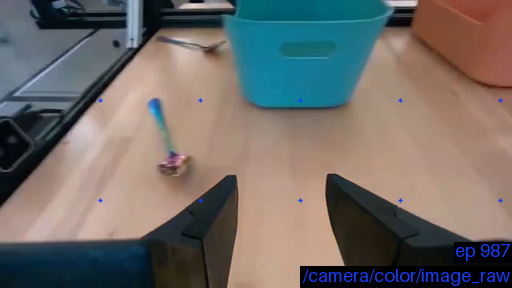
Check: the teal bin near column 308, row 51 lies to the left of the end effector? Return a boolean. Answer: false
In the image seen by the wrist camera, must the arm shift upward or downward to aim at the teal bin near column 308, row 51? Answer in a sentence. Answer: That's a move up.
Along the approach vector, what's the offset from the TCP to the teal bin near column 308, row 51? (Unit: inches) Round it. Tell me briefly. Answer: 8 inches.
